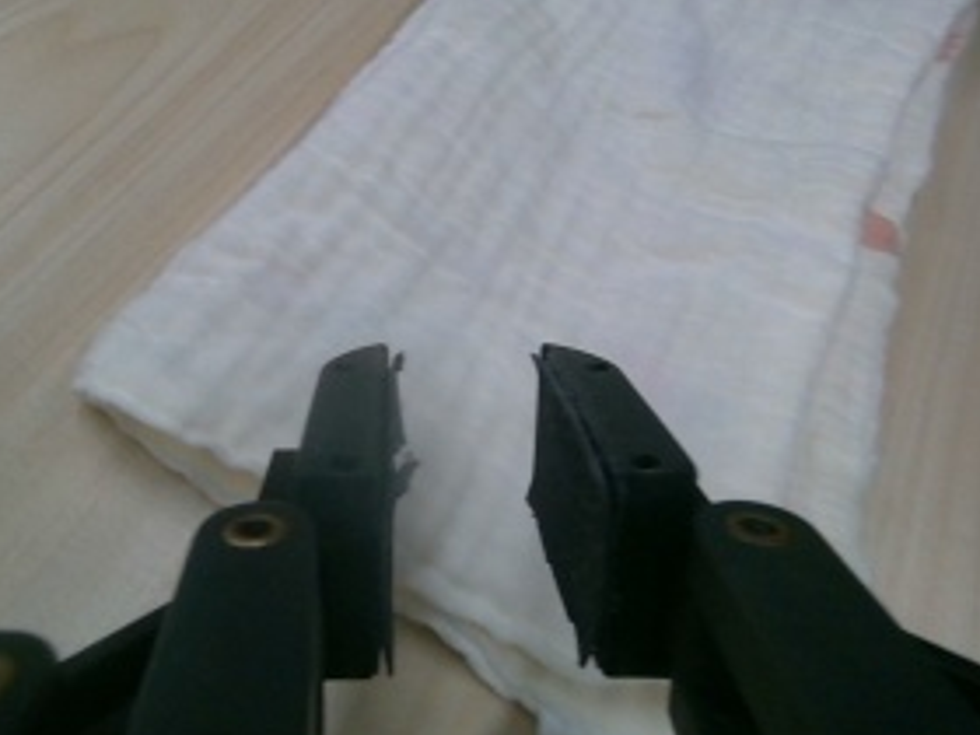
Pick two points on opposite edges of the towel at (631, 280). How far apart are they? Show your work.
True span ≈ 15.7 cm
Endpoints: (388, 47), (858, 497)
Apparent span = √((858 − 388)² + (497 − 47)²) = 651 px
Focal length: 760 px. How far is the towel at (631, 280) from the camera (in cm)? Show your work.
Distance from the camera = focal length × true span / apparent span = 760 × 15.7 / 651 = 18.3 cm
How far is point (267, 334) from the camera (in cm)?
15.7
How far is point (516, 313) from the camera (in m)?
0.168
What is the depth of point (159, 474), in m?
0.139
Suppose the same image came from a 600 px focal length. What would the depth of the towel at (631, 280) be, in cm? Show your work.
Distance from the camera = focal length × true span / apparent span = 600 × 15.7 / 651 = 14.5 cm
